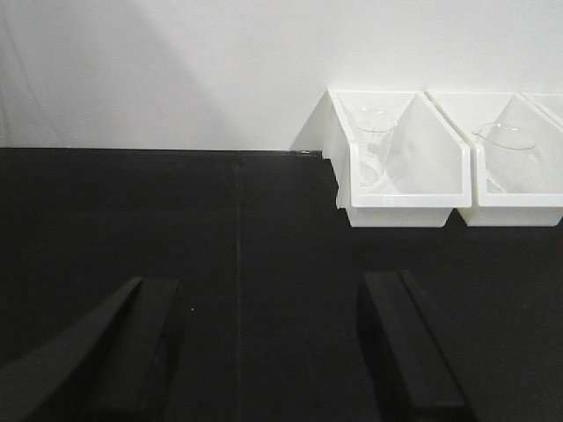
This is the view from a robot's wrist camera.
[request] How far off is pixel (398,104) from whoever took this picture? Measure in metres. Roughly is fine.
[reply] 0.69m
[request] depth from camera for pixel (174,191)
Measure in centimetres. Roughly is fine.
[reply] 64cm
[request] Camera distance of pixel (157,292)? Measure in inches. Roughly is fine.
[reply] 4in
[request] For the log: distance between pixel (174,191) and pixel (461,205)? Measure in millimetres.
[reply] 390mm
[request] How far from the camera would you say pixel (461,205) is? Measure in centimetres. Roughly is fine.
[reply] 54cm
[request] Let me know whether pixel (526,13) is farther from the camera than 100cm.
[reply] no
